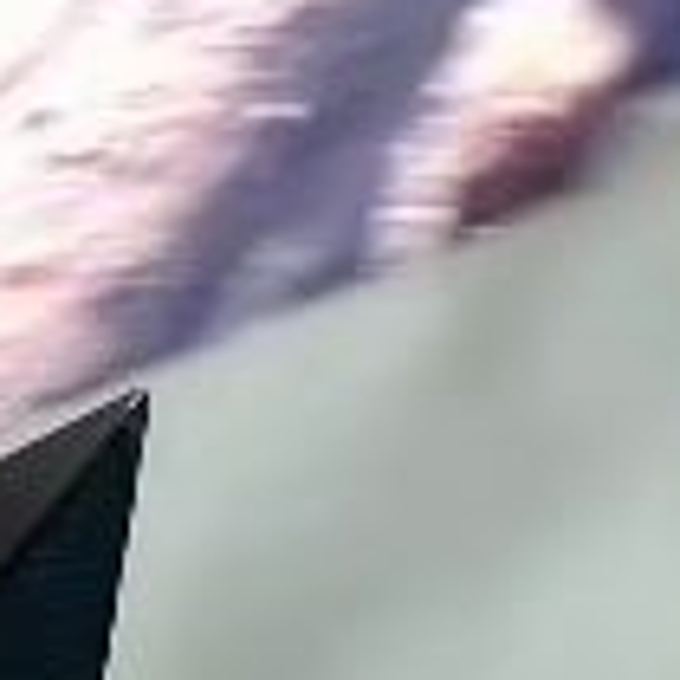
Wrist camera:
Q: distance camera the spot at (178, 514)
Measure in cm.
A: About 38.1 centimetres.
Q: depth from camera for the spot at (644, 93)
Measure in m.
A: That's 0.357 metres.
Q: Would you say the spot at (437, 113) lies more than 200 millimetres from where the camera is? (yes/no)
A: Yes
